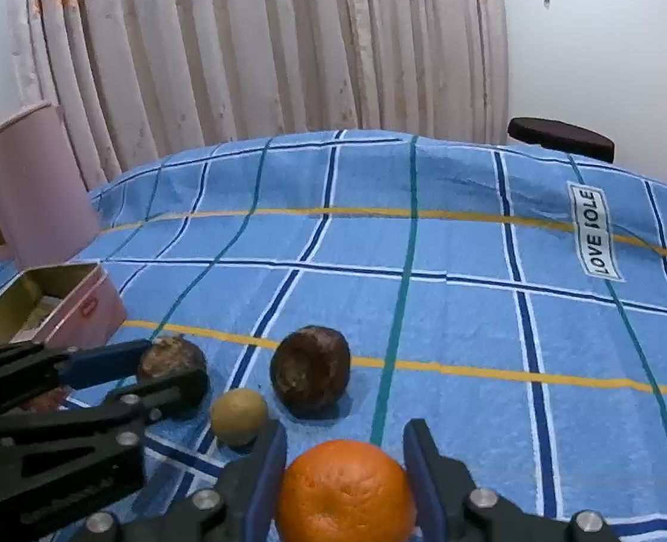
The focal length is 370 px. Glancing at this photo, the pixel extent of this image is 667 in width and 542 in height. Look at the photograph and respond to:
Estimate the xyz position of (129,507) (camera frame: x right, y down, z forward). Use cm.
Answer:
(-9.5, 10.2, 12.1)

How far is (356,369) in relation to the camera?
0.178m

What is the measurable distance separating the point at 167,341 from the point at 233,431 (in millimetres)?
61

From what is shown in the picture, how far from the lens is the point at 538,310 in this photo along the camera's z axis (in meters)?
0.197

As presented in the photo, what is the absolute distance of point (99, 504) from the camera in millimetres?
73

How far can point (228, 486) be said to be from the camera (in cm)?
7.5

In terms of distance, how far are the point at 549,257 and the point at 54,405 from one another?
1.193ft

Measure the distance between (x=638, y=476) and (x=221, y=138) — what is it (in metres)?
1.277

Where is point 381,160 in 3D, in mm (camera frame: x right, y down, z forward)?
(43, -102, 321)

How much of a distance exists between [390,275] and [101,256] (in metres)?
0.324

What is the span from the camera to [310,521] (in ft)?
0.278

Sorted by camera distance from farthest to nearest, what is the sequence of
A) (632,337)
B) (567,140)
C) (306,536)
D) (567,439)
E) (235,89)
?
(567,140)
(235,89)
(632,337)
(567,439)
(306,536)

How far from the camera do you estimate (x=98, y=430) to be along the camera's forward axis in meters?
0.094

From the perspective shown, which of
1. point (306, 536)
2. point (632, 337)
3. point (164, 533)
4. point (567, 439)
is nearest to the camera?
point (164, 533)

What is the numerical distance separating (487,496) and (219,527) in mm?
61

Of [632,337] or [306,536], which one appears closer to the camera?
[306,536]

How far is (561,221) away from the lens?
25.7 centimetres

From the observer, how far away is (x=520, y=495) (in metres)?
0.108

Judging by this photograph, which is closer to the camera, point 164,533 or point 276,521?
point 164,533

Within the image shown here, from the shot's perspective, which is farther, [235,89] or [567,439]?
[235,89]

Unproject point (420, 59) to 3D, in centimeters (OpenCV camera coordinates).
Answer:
(41.1, -107.1, 156.1)

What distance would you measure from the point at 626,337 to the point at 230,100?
1259 millimetres

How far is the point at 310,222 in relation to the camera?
321mm
